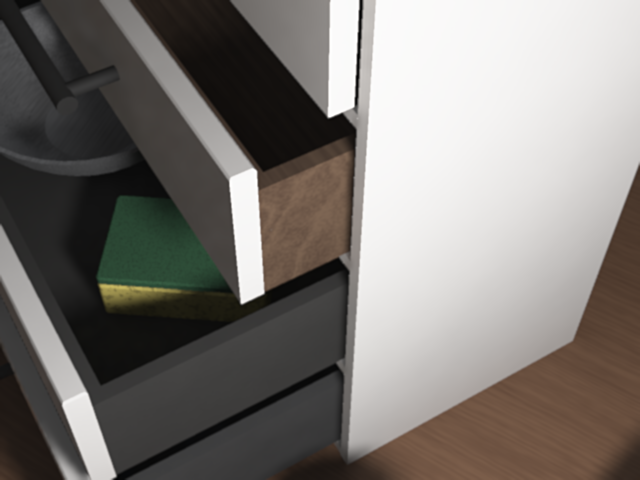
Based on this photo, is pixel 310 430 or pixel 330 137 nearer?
pixel 330 137

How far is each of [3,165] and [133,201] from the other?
0.12 metres

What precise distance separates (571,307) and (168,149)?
312 millimetres

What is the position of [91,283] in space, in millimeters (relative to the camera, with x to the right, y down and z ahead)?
(-135, 26, 599)

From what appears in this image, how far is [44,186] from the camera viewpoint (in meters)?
0.65

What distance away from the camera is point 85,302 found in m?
0.59

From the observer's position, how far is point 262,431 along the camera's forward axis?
1.910ft

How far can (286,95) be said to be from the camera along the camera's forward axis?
557 mm

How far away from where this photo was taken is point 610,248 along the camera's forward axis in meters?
0.76

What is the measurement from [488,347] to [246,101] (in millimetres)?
219

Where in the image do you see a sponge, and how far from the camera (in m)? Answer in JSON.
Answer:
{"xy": [164, 267], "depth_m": 0.563}

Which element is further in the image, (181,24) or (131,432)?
(181,24)

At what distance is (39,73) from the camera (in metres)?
0.50

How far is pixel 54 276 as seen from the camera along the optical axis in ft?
1.97

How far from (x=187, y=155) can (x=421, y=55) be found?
117 millimetres

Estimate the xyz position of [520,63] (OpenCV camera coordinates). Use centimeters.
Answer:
(8.6, -7.5, 43.3)

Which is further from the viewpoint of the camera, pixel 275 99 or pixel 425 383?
pixel 425 383

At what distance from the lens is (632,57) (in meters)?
0.48
